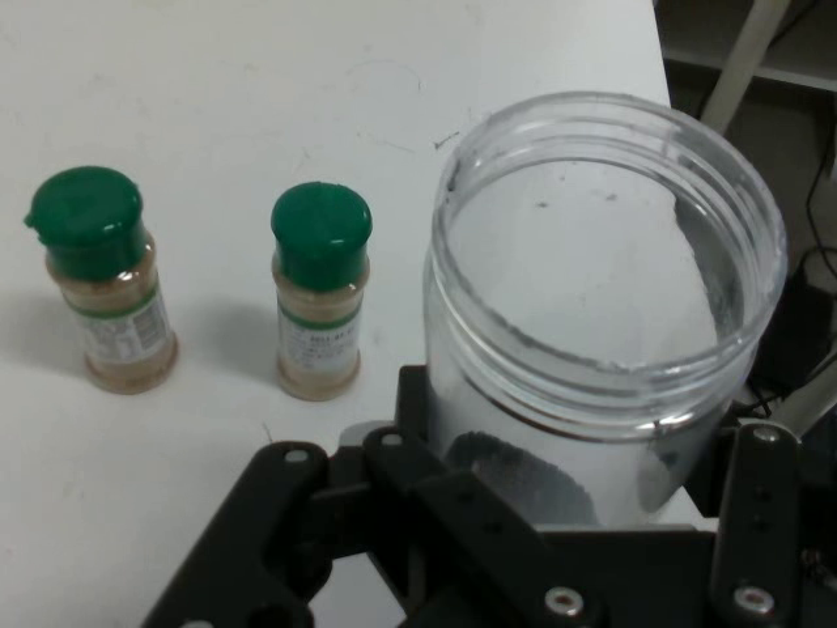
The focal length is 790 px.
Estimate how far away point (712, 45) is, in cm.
111.8
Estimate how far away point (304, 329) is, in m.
0.310
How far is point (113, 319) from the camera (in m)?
0.301
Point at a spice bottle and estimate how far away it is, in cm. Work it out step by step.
Position in the image: (85, 209)
Edges: (64, 297), (154, 259)
Size in pixels = √((154 − 64)² + (297 − 259)²) = 98 px
Physical size ≈ 3.4 cm
Depth = focal length × physical size / size in pixels = 790 × 3.4 / 98 = 27.4 cm
